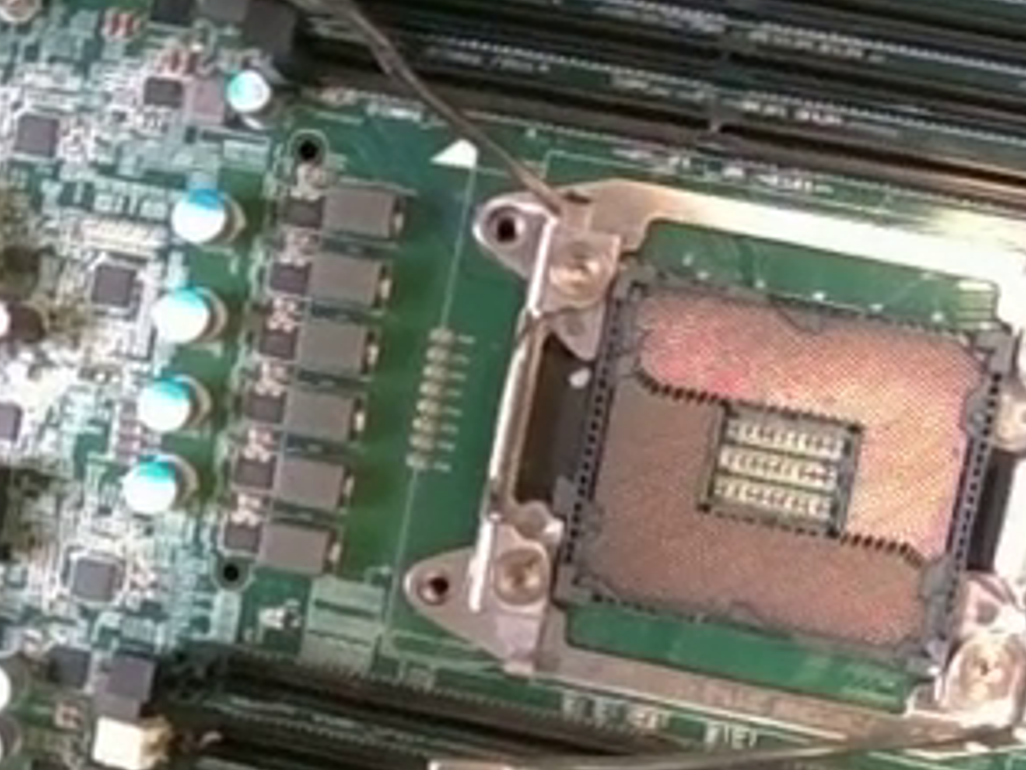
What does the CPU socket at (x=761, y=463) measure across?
5.9 centimetres
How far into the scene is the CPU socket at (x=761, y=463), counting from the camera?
20.8 centimetres
